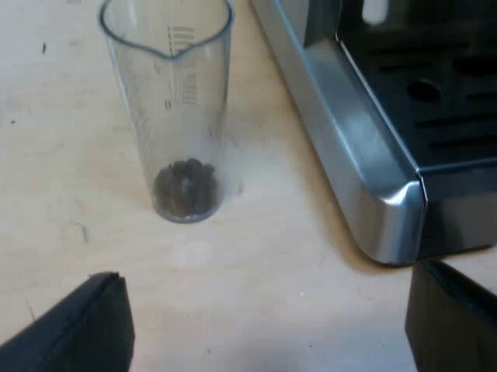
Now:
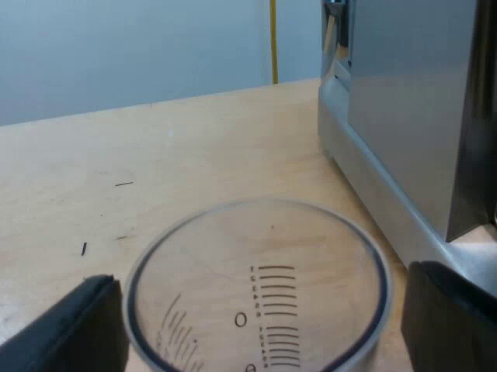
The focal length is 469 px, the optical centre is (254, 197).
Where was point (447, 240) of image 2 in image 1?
[304, 47]
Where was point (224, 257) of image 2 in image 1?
[152, 16]
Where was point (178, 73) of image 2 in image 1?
out of view
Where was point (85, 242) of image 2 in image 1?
[45, 43]
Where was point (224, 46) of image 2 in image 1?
out of view
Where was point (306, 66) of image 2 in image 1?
out of view
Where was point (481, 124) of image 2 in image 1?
out of view
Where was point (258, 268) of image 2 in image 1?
[173, 27]
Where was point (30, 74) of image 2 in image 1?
out of view
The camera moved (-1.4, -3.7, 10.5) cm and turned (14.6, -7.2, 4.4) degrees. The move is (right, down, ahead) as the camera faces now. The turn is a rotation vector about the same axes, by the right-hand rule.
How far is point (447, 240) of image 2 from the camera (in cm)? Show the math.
In image 1: (304, 47)
Lens distortion: small
With the camera's turn undone = (304, 47) rotated by (-14.6, 7.2, -4.4) degrees = (354, 164)
Shift in x = 354 − 447 = -93 px
Pixels from centre = 354 − 254 = 100 px
Depth = (focal length × move right − pixels from centre × move ahead) / shift = (469 × (-1.4) − 100 × 10.5) / (-93) = (-656.6 − 1050) / (-93) = -1706.6 / (-93) = 18.4 cm
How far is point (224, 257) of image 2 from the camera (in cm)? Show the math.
In image 1: (152, 16)
Lens distortion: small
With the camera's turn undone = (152, 16) rotated by (-14.6, 7.2, -4.4) degrees = (209, 151)
Shift in y = 151 − 257 = -106 px
Pixels from centre = 151 − 197 = -46 px
Depth = (focal length × move down − pixels from centre × move ahead) / shift = (469 × (-3.7) − (-46) × 10.5) / (-106) = (-1735.3 − (-483)) / (-106) = -1252.3 / (-106) = 11.8 cm
